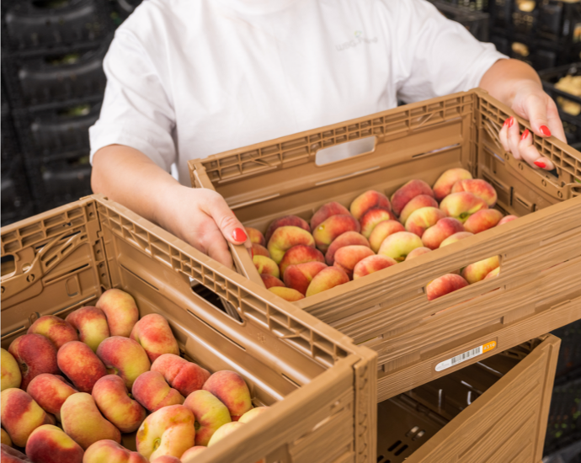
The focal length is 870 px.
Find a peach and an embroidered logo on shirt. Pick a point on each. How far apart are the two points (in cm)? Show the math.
Peach: at (34, 356), depth ≈ 115.1 cm
Embroidered logo on shirt: at (356, 41), depth ≈ 167.5 cm
Difference across the image ≈ 70.5 cm
Depth difference = 167.5 - 115.1 = 52.4 cm
Distance = sqrt(difference across the image^2 + depth difference^2) = sqrt(70.5^2 + 52.4^2) = 87.8 cm
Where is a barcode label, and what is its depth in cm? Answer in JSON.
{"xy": [465, 356], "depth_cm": 118.9}
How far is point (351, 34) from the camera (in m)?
1.67
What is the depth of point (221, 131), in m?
1.60
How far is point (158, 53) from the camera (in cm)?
154.2
